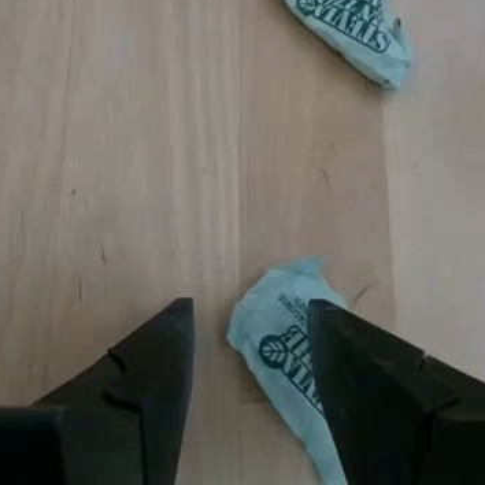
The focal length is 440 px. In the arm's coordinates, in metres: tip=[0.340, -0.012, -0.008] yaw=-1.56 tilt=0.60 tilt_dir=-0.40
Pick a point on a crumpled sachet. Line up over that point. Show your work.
Crumpled sachet: at (282, 351)
Going straight down, the gripper lands at: (242, 315)
Offset right in the picture ≈ 0.011 m
Offset up in the picture ≈ -0.009 m
Picture right, in the arm's axes = (cos(yaw), sin(yaw)) = (cos(-1.56), sin(-1.56)) = (0.011, -1.000)
Picture up, in the arm's axes = (-sin(yaw), cos(yaw)) = (1.000, 0.011)
Move = offset right × picture right + offset up × picture up = 0.011 × (0.011, -1.000) + (-0.009) × (1.000, 0.011) = (-0.009, -0.011) m
Target = tip + move = (0.340, -0.012) + (-0.009, -0.011) = (0.331, -0.023) m
Length of the move = √((-0.009)² + (-0.011)²) = 0.014 m
Lined up already (within 0.02 m)? 0.014 < 0.02, so yes
